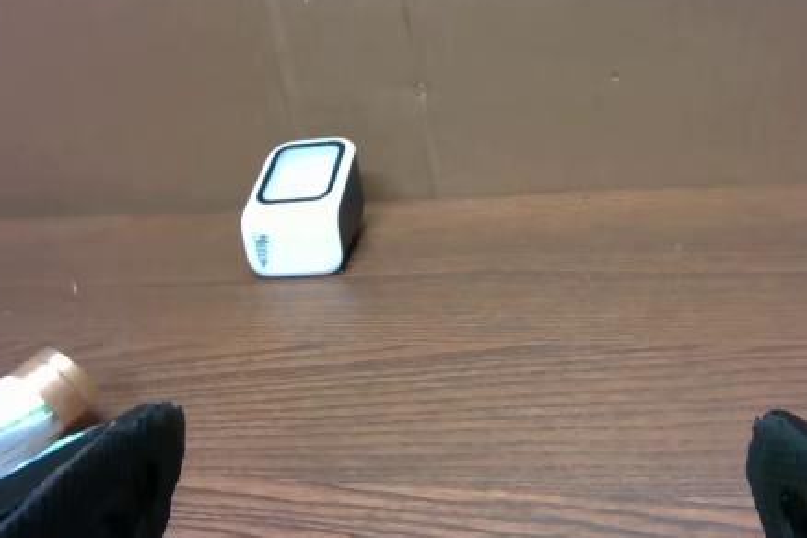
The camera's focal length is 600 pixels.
Question: How far are the gripper fingertips from the gold cap at (56, 376)?
Answer: 35.8 centimetres.

